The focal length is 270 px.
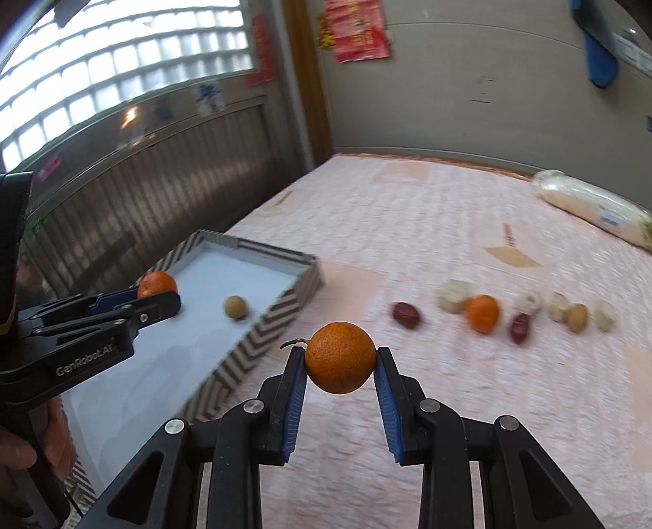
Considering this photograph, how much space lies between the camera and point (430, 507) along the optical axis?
0.115 ft

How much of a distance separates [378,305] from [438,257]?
0.101 metres

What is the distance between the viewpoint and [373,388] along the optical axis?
17.7 centimetres

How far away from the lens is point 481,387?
0.158 metres

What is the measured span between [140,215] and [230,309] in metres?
0.324

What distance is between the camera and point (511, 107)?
18.63 inches

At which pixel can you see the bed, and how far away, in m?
(463, 206), 0.371 m

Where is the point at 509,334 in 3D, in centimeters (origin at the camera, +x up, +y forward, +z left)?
(-5.6, 18.2, -15.7)

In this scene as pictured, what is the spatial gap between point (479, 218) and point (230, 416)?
1.271 feet

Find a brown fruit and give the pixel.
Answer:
[577, 317]

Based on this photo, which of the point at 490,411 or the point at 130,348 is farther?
the point at 490,411

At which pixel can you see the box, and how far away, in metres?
(250,347), 0.201 metres

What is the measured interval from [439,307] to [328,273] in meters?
0.124

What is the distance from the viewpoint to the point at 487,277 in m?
0.247

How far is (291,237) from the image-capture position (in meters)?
0.368

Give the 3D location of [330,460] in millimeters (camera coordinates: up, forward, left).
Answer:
(-128, 140, -2)

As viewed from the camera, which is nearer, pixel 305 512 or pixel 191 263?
pixel 305 512

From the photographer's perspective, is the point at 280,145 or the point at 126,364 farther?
the point at 280,145

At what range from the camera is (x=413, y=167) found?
52.5cm

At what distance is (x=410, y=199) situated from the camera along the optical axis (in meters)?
0.407
